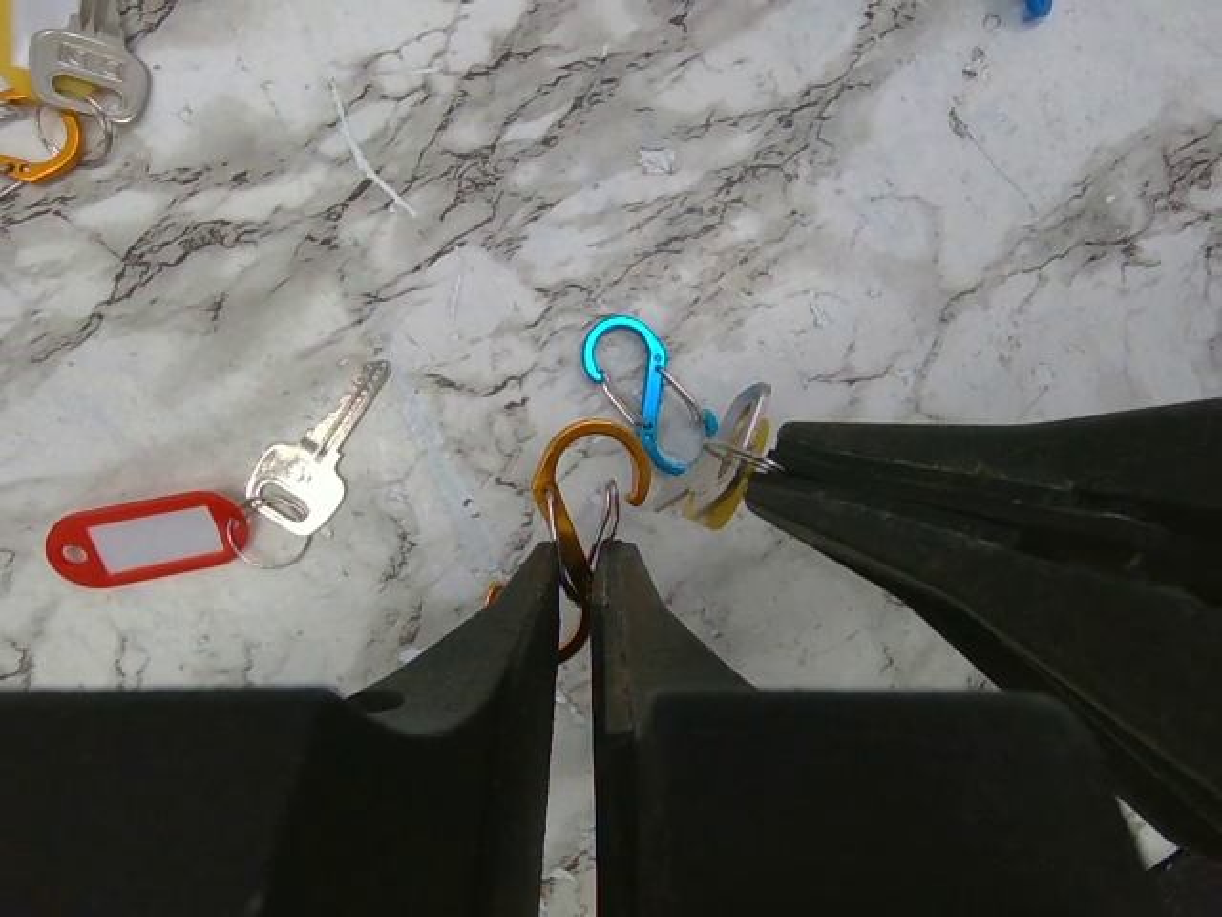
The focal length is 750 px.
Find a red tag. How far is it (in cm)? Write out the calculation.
Location: (149, 539)
Opposite edges: (49, 558), (246, 522)
Size in pixels = √((246 − 49)² + (558 − 522)²) = 200 px
Real size ≈ 4.9 cm
Depth = focal length × real size ÷ size in pixels = 750 × 4.9 ÷ 200 = 18.4 cm
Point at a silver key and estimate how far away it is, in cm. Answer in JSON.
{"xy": [294, 486], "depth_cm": 20.5}
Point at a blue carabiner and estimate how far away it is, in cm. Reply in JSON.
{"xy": [646, 335], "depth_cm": 21.4}
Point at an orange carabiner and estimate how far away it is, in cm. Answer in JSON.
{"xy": [65, 163], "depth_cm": 19.4}
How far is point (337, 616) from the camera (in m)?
0.208
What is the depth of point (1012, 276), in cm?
23.8
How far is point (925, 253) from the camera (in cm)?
23.4
